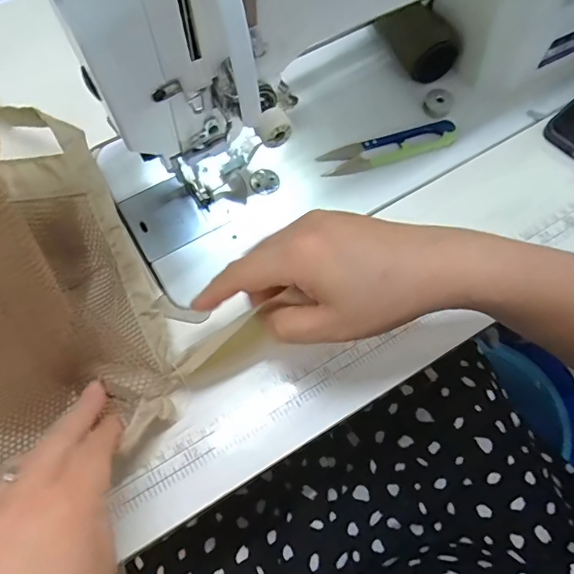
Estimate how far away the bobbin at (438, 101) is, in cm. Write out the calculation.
Edges: (423, 103), (452, 103)
Physical size ≈ 2.6 cm
Apparent size = 452 − 423 = 29 px
Focal length ≈ 470 px
Distance from the camera = focal length × physical size ÷ apparent size = 470 × 2.6 ÷ 29 = 42.1 cm
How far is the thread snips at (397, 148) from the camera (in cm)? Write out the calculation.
Edges: (317, 161), (455, 125)
Physical size ≈ 12.1 cm
Apparent size = √((455 − 317)² + (161 − 125)²) = 143 px
Distance from the camera = focal length × physical size ÷ apparent size = 470 × 12.1 ÷ 143 = 39.8 cm
